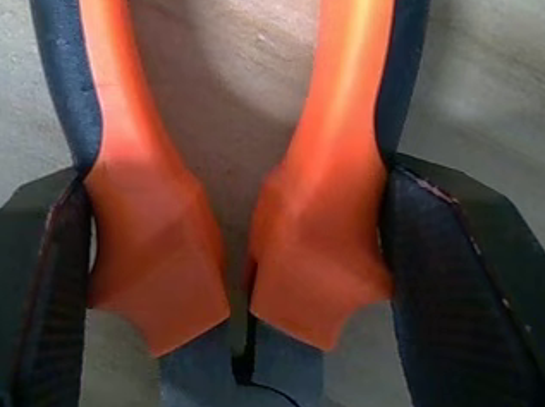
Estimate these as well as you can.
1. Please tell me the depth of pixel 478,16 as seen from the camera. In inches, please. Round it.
4
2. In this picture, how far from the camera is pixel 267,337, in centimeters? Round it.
10
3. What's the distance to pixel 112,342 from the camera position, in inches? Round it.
4
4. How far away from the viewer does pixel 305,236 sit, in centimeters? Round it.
9
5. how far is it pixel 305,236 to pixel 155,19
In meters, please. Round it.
0.04
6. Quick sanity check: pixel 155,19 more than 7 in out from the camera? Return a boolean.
false
